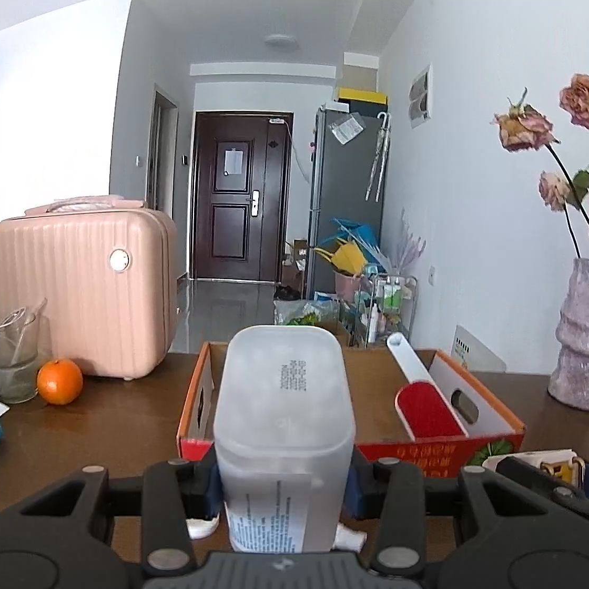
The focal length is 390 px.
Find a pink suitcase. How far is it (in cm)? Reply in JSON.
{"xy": [101, 257], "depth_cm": 45.9}
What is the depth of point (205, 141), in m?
4.26
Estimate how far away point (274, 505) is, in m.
0.11
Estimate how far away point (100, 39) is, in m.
1.97
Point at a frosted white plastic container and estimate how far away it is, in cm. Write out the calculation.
Position in the image: (285, 416)
Edge pixels: (214, 439), (354, 439)
Apparent size = 354 - 214 = 140 px
True size ≈ 3.8 cm
Depth = focal length × true size / apparent size = 390 × 3.8 / 140 = 10.6 cm
